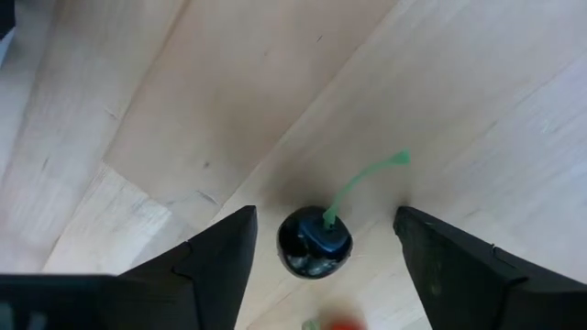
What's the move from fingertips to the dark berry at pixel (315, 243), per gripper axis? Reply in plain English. To get to the dark berry at pixel (315, 243): 0.4 cm to the left, 0.4 cm down and 1.0 cm back.
